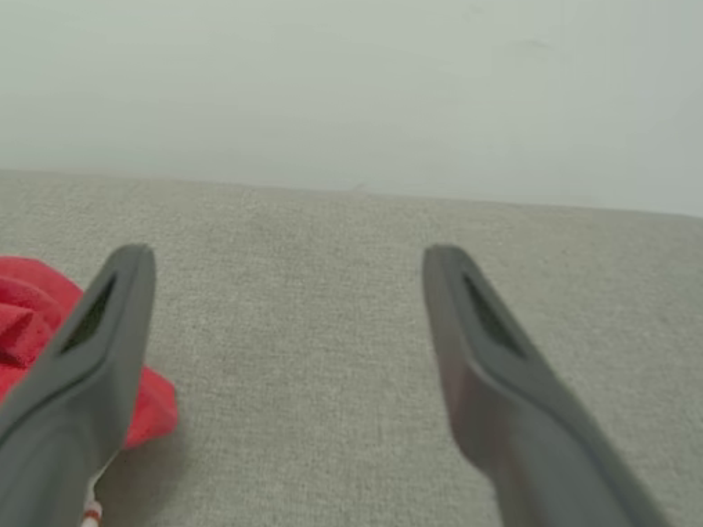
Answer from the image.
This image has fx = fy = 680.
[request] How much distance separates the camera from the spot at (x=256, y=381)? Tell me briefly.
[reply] The camera sees the spot at (x=256, y=381) at a depth of 12.7 inches.
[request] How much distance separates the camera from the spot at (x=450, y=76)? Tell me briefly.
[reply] The camera sees the spot at (x=450, y=76) at a depth of 24.9 inches.
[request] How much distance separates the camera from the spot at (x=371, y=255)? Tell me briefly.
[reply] The camera sees the spot at (x=371, y=255) at a depth of 16.7 inches.
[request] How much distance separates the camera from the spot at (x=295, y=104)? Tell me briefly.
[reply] The camera sees the spot at (x=295, y=104) at a depth of 25.4 inches.
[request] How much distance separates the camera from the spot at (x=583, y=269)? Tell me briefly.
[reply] The camera sees the spot at (x=583, y=269) at a depth of 17.2 inches.
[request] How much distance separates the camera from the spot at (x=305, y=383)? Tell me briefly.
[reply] The camera sees the spot at (x=305, y=383) at a depth of 12.8 inches.
